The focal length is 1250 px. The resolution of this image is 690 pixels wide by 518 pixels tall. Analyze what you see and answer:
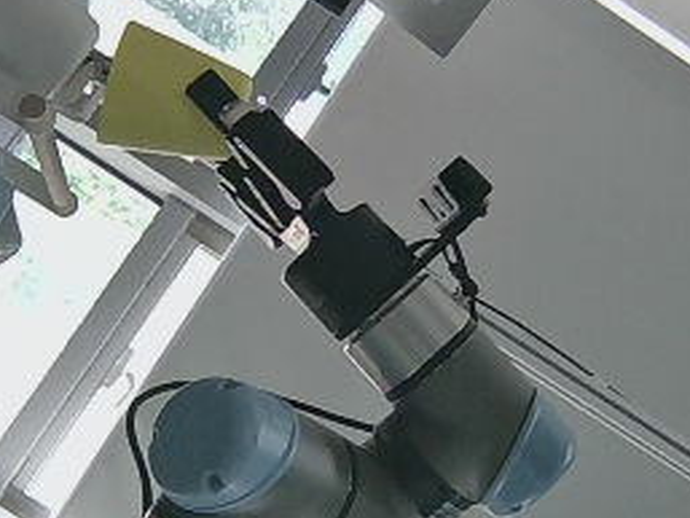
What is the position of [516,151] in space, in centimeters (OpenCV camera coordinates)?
(39.0, -24.3, 286.5)

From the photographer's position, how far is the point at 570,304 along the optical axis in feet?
9.210

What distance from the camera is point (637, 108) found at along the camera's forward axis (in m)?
2.929

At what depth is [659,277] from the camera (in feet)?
9.346

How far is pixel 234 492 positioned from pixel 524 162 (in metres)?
2.303

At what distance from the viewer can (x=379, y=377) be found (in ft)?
2.489

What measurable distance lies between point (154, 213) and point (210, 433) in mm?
2246

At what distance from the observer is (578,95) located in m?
2.915

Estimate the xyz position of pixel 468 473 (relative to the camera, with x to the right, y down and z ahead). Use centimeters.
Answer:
(7.3, 12.7, 73.4)

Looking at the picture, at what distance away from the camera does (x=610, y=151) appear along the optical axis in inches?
114.06

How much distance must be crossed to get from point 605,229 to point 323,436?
224.3cm

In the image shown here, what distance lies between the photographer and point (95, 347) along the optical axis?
8.821 feet

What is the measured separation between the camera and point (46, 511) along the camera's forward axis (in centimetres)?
259.0

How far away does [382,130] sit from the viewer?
2.835m

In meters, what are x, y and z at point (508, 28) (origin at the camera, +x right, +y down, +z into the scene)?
(0.378, -0.531, 2.930)
